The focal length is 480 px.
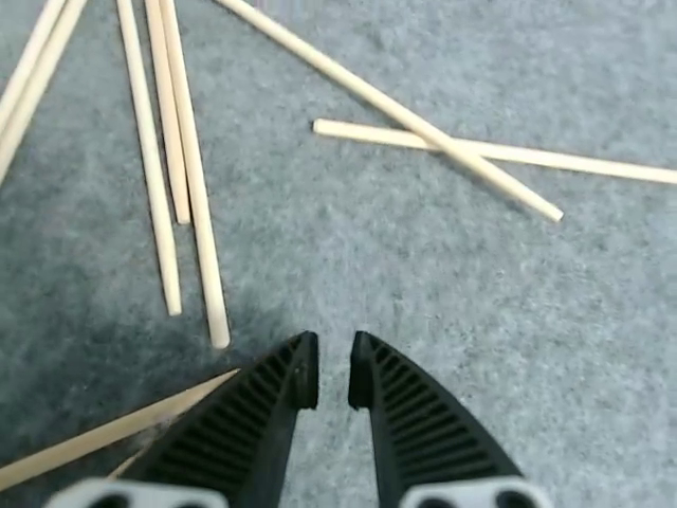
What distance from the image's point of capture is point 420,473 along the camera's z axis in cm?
8.1

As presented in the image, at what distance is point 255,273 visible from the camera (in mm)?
161

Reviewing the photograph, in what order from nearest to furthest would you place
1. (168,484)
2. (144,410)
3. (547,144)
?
(168,484)
(144,410)
(547,144)

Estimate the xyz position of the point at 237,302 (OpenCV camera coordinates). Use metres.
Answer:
(-0.037, 0.016, 0.157)

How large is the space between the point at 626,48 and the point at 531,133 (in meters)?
0.08

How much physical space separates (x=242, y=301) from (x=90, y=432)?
0.184 ft

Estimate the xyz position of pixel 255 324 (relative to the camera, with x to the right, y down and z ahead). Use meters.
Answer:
(-0.031, 0.023, 0.155)

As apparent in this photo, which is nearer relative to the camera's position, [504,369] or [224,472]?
[224,472]

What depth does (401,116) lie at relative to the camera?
19.1 centimetres

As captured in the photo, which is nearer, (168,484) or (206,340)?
(168,484)

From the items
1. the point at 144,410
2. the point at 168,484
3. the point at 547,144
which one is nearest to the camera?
the point at 168,484

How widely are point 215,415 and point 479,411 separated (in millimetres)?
96

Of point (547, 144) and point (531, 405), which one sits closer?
point (531, 405)

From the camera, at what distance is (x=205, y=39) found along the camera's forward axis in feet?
0.63

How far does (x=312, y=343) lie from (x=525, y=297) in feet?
0.29

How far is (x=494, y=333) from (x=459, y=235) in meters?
0.04

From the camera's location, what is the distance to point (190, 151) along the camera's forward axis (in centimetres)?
17.1

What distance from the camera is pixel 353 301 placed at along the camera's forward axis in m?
0.16

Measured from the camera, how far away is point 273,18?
202 mm

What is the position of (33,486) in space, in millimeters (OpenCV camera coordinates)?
(-88, 64, 131)

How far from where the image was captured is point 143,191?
0.17 meters

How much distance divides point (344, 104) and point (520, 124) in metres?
0.07

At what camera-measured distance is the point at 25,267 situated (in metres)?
0.15
